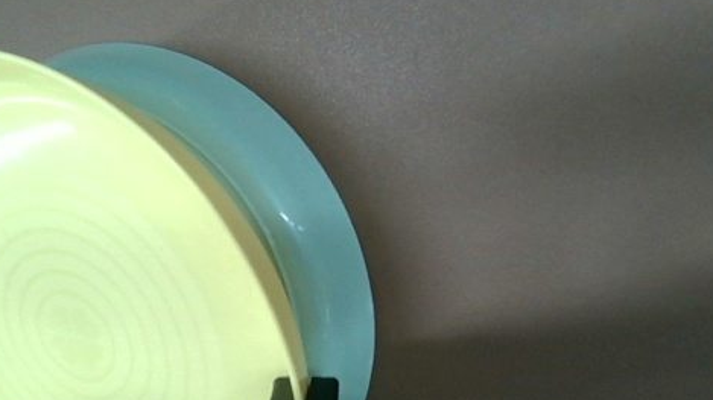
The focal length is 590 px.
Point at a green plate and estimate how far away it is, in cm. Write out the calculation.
Position in the image: (300, 215)
Endpoints: (130, 45), (374, 349)
Size in the image = sqrt((374 - 130)^2 + (349 - 45)^2) = 390 px
True size ≈ 12.6 cm
Distance from the camera = focal length * true size / size in the image = 590 * 12.6 / 390 = 19.1 cm
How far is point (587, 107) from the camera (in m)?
0.152
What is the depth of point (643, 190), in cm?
15.1
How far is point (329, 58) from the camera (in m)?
0.172
